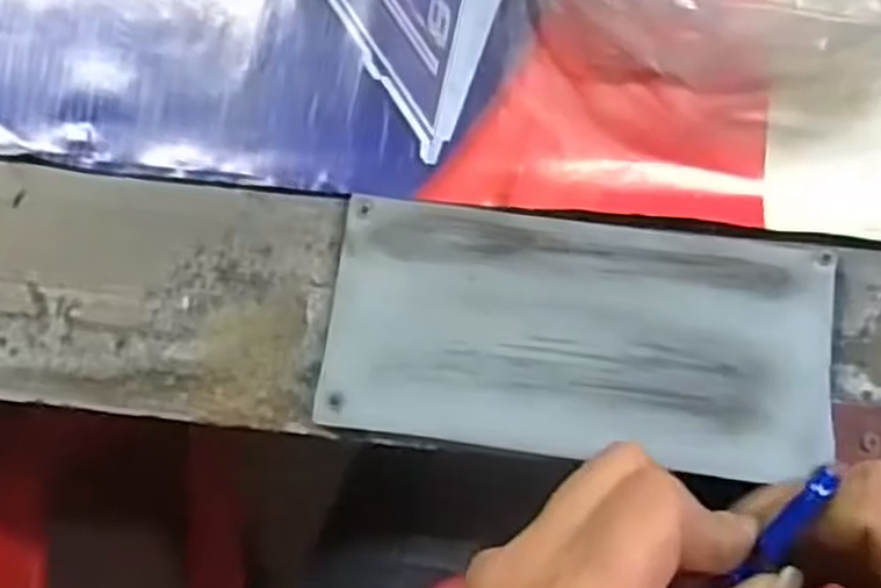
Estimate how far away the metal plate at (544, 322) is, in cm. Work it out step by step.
Endpoints: (330, 312), (830, 372)
Real span ≈ 20.1 cm
Span in pixels = √((830 - 330)² + (372 - 312)²) = 504 px
Focal length ≈ 900 px
Depth = focal length · real span / span in pixels = 900 · 20.1 / 504 = 35.9 cm
